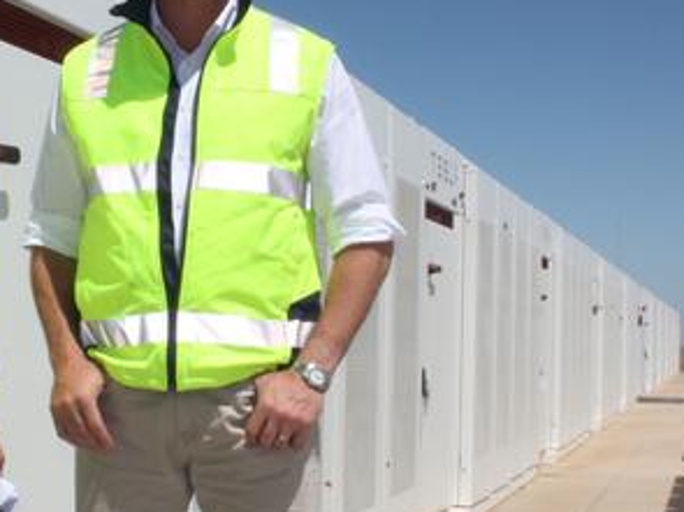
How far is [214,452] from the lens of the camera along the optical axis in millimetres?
2381

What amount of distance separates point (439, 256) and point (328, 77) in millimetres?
5968

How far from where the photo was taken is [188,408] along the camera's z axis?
2.36m

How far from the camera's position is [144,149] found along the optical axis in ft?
7.91

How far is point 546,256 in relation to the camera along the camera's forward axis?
43.3ft

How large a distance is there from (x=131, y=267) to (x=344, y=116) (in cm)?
48

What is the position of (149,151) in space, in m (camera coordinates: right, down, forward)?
(-0.34, -0.18, 2.41)

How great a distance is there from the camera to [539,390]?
1294cm

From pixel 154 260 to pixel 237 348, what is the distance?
21 cm

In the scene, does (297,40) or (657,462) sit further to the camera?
(657,462)

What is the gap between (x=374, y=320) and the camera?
6650mm

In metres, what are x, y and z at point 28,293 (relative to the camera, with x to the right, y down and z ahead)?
(-0.81, 0.10, 3.53)

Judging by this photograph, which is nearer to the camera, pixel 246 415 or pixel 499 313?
pixel 246 415

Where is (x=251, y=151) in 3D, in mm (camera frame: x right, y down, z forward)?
(-157, -182, 2401)

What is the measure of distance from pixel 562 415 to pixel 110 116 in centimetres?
1275

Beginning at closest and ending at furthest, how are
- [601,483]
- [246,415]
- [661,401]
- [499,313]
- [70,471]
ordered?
[246,415] < [70,471] < [499,313] < [601,483] < [661,401]

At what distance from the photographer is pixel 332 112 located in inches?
98.2

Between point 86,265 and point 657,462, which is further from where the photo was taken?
point 657,462

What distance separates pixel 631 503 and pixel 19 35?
28.1ft

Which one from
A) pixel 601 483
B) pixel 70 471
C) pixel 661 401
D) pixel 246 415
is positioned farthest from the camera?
pixel 661 401

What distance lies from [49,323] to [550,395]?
11780mm

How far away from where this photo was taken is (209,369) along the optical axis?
7.66 ft

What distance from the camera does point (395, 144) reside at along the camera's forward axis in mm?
7097
